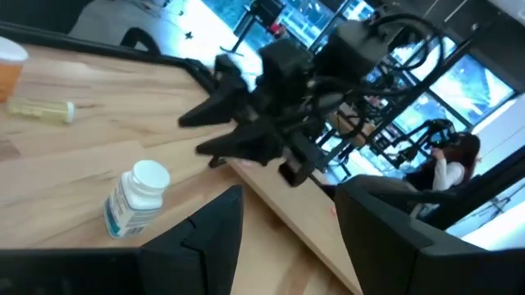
Q1. What left-right and up-down translation of the end effector aligns it with the white bottle at [135, 199], leaving depth alone? Round it. Spell it out.
A1. Fourteen centimetres left, eight centimetres down.

Q2. how far away is the white bottle at [135, 199] from the camera in this shot
Round it. Spell it out.
A2. Twenty-seven centimetres.

